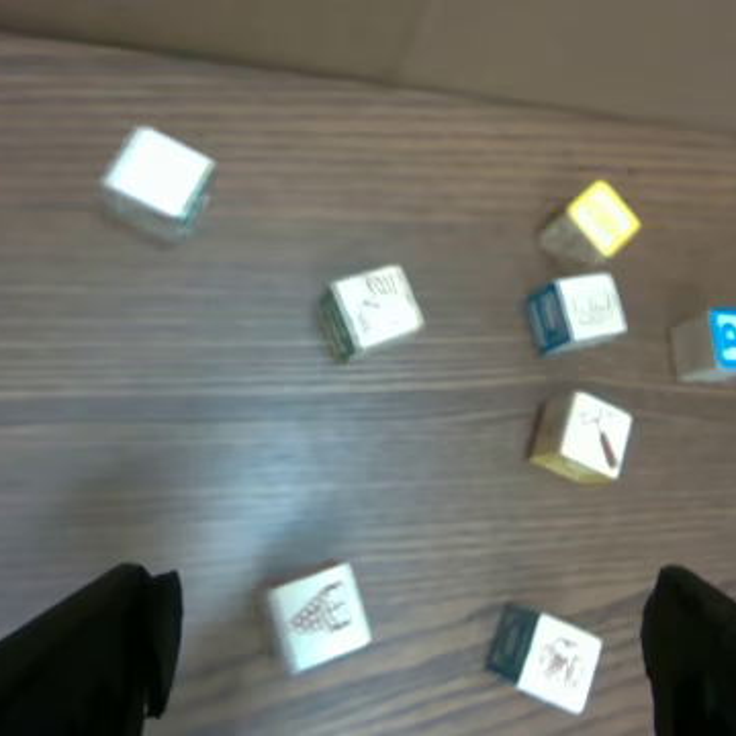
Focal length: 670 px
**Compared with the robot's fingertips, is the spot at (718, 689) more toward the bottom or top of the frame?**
Bottom

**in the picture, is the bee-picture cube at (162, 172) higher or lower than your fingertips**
Higher

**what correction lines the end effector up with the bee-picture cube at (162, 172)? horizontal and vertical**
Left by 88 millimetres, up by 26 millimetres

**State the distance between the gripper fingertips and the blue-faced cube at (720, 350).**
289 millimetres

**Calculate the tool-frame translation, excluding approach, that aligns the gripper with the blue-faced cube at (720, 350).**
Right by 166 millimetres, down by 63 millimetres

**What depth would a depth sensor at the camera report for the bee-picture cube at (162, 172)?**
265 millimetres

